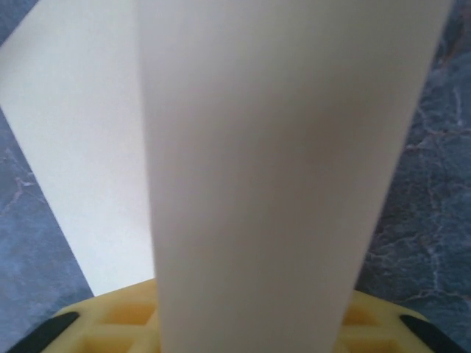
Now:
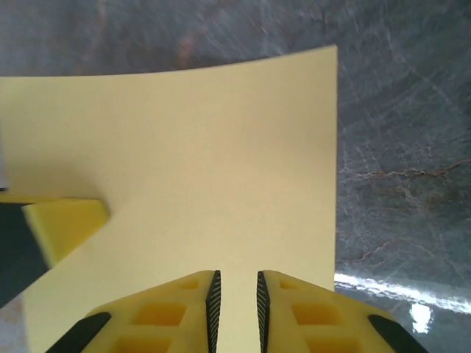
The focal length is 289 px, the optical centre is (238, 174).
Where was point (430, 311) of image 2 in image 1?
out of view
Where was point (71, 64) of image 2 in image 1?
out of view
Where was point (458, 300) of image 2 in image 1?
out of view
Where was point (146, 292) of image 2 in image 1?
on the gripper
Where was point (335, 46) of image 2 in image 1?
out of view
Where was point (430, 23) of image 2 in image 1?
out of view
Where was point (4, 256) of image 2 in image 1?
out of view
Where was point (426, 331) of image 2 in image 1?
out of view
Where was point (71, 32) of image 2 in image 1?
out of view
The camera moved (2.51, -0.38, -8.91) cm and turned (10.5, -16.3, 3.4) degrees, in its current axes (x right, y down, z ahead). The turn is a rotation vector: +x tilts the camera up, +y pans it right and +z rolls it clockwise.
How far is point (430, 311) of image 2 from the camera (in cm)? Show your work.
In image 1: out of view, so can't triangulate
Estimated depth ≈ 11.4 cm
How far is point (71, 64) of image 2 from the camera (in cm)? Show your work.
In image 1: out of view, so can't triangulate
Estimated depth ≈ 29.0 cm
